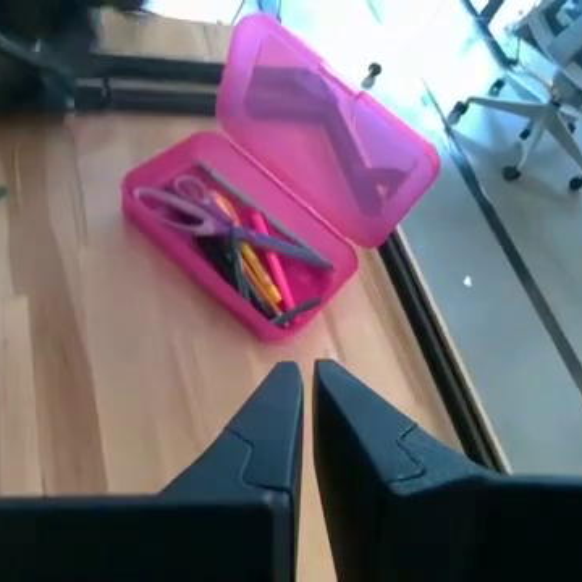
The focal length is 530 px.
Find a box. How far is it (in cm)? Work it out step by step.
Pixel: (333, 167)
Edge pixels: (193, 278), (349, 86)
Apparent span = sqrt((349 - 193)**2 + (278 - 86)**2) = 247 px
Physical span ~ 21.1 cm
Depth = focal length * physical span / apparent span = 530 * 21.1 / 247 = 45.3 cm
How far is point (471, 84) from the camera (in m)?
2.473
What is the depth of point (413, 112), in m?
2.212
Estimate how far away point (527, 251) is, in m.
1.967
